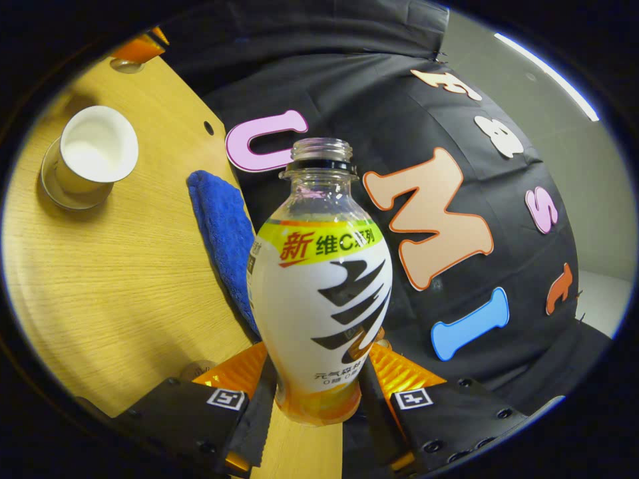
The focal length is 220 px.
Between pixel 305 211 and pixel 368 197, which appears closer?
pixel 305 211

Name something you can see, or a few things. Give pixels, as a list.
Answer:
- cup [94,149]

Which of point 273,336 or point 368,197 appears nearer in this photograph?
point 273,336

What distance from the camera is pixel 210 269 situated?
0.303 metres

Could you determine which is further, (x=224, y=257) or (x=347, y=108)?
(x=347, y=108)

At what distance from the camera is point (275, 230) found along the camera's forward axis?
0.238 feet

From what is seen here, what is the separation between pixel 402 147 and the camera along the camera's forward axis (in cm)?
61.8

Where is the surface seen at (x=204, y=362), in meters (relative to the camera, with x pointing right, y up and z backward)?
(-0.132, -0.158, -0.176)

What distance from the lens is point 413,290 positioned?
0.522m

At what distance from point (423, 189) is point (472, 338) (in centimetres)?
53.3

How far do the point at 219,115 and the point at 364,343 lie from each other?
1.010 meters

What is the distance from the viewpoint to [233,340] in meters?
0.264

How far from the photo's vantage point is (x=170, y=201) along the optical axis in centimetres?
25.8

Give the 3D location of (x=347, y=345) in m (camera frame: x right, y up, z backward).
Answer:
(0.011, -0.047, -0.073)

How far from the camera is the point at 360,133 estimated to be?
65.8 centimetres

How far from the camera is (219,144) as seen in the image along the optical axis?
60.2cm

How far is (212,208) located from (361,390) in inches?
13.43

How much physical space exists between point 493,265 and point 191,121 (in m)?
0.982
